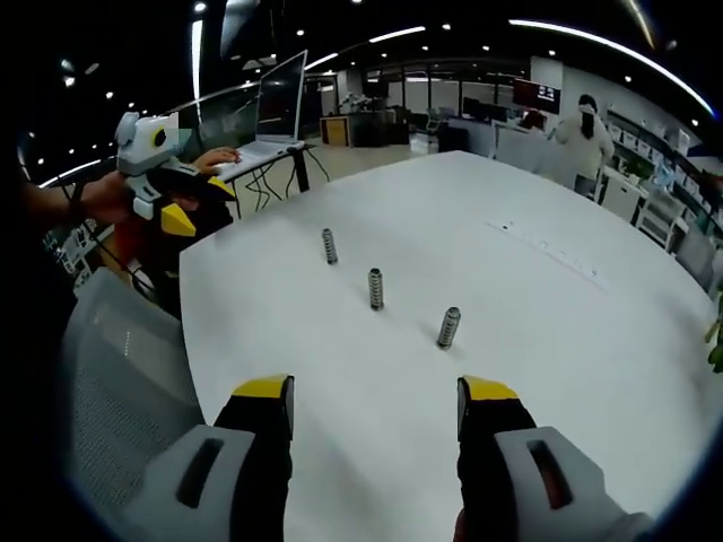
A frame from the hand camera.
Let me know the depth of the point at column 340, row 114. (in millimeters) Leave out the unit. 4388
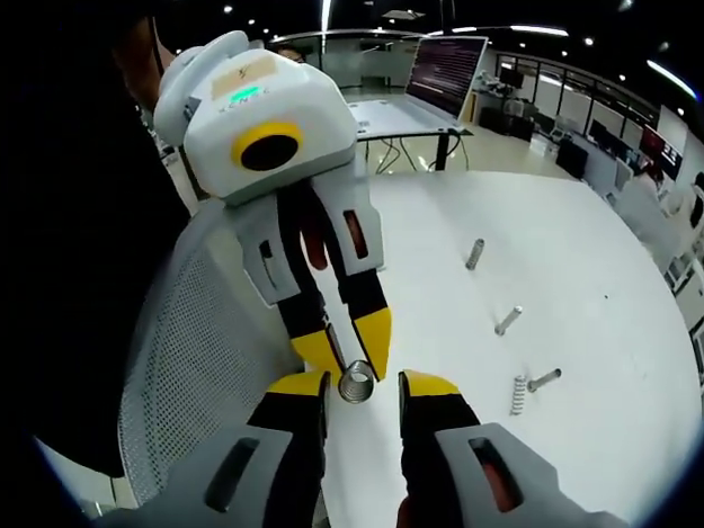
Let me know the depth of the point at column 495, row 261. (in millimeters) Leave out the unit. 357
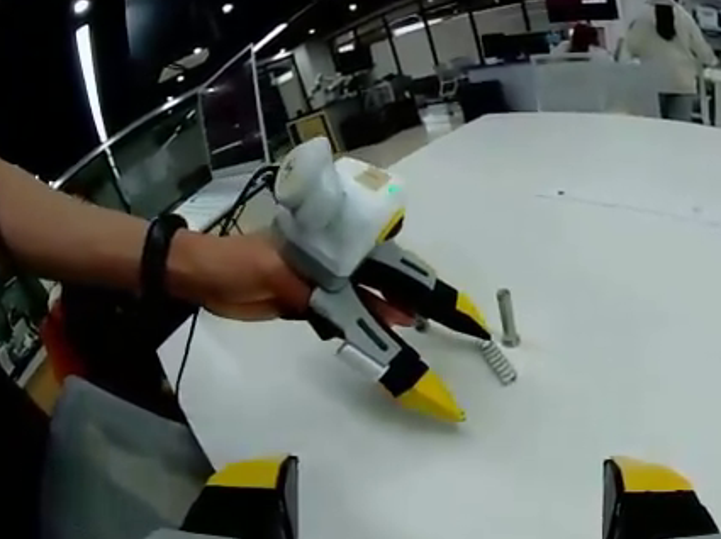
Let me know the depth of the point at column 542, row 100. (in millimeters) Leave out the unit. 1064
